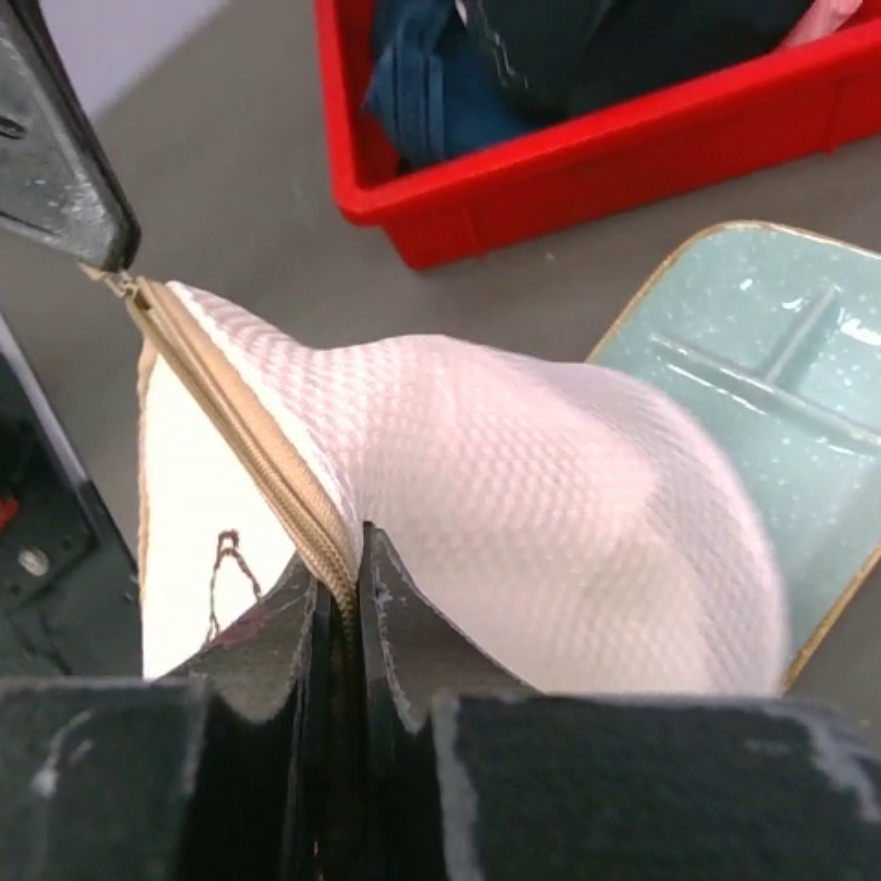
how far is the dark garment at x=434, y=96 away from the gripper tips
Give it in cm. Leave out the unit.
28.6

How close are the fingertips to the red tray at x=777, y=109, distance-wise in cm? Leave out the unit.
30.4

